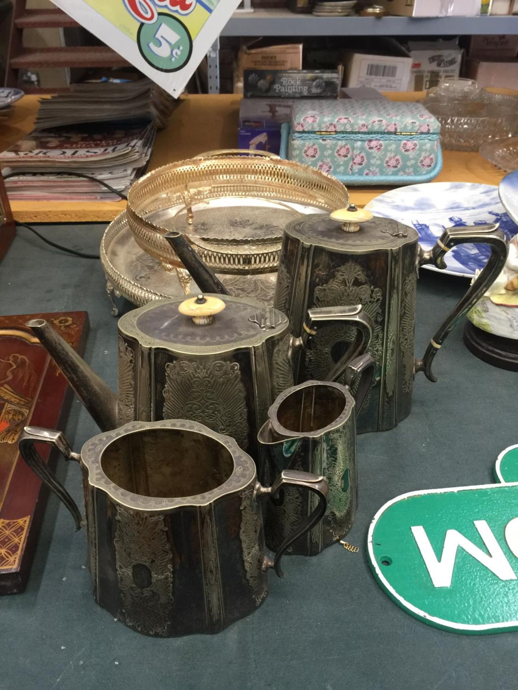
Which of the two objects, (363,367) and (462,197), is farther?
(462,197)

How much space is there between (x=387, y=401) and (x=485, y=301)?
0.21m

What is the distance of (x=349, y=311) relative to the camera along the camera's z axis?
0.53 m

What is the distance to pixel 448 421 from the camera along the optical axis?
2.36ft

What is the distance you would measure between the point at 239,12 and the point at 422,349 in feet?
2.58

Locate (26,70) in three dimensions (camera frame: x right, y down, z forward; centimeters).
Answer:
(-77, -90, 202)

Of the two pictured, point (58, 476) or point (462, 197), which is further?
point (462, 197)

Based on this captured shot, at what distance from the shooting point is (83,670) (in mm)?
464

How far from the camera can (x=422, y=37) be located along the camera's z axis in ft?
6.47

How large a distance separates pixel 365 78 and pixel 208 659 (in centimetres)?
172

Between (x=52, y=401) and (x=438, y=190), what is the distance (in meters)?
0.81

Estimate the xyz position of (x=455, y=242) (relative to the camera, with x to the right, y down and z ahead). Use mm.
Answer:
(195, -102, 609)

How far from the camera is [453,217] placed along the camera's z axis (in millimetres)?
1084

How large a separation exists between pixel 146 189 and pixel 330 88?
0.63 m

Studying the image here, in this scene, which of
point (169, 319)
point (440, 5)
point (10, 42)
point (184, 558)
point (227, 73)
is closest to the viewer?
point (184, 558)

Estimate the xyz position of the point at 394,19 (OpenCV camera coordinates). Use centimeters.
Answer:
(25, -61, 114)

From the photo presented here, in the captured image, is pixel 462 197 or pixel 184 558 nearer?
pixel 184 558

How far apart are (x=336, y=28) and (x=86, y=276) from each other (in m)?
0.66

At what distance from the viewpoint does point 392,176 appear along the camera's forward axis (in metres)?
1.20

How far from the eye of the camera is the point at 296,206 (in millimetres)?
1003

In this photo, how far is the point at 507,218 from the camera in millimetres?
1068

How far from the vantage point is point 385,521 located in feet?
1.86

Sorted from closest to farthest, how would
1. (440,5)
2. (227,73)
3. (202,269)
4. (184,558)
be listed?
(184,558)
(202,269)
(440,5)
(227,73)
